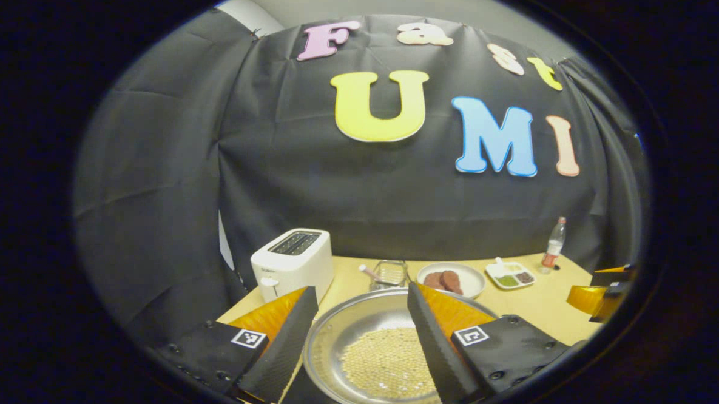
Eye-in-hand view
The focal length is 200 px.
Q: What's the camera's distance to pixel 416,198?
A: 0.651 m.
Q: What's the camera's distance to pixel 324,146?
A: 0.664 m.
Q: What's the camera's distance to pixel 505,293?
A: 0.401 m.
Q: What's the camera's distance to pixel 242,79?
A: 0.665 m.
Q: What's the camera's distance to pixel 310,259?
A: 0.389 m.
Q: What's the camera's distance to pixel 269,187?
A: 0.713 m.
